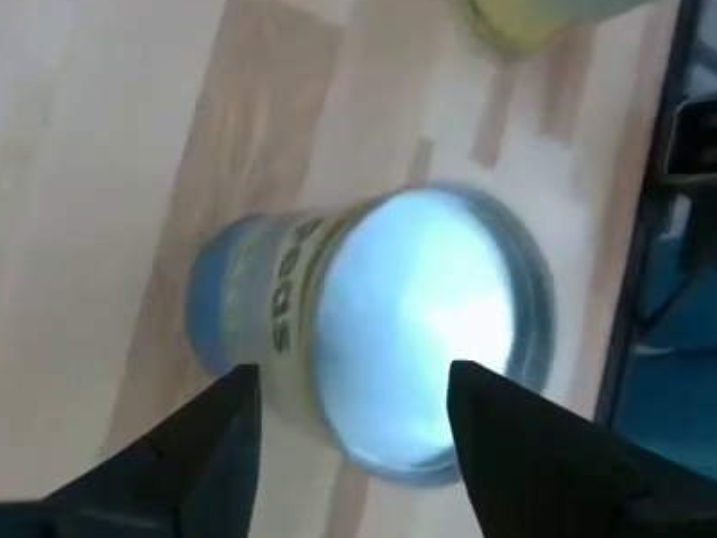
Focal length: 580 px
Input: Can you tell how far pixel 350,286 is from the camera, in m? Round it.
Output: 0.12 metres.
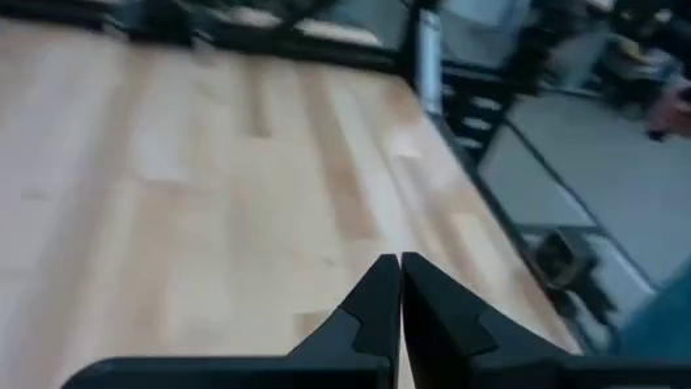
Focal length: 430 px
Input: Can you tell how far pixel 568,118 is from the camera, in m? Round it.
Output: 2.83 metres.
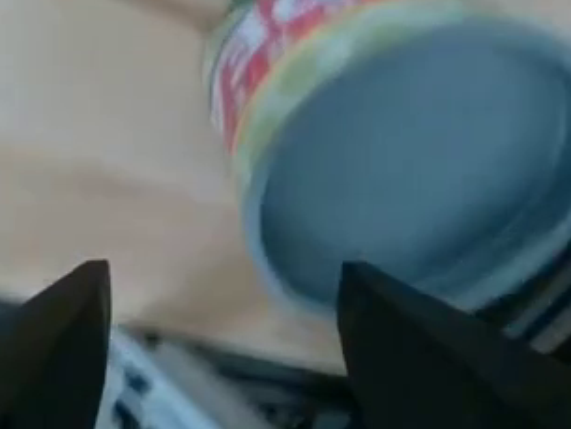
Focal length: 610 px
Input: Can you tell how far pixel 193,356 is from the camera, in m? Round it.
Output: 0.23 metres.
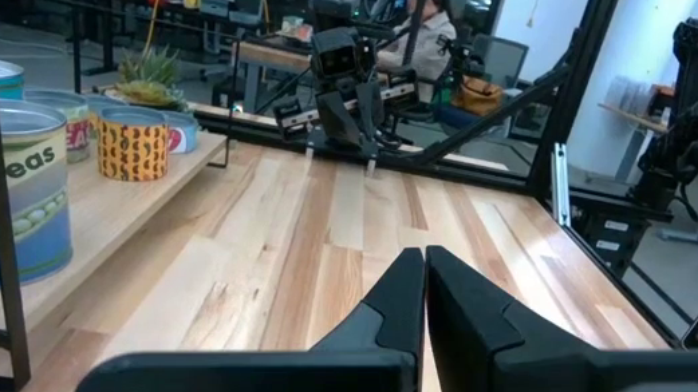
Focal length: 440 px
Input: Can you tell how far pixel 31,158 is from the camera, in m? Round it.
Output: 0.26 metres.
